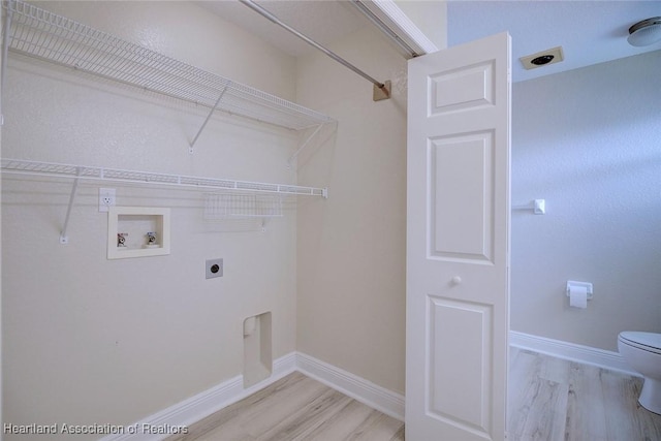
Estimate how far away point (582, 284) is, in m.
2.52
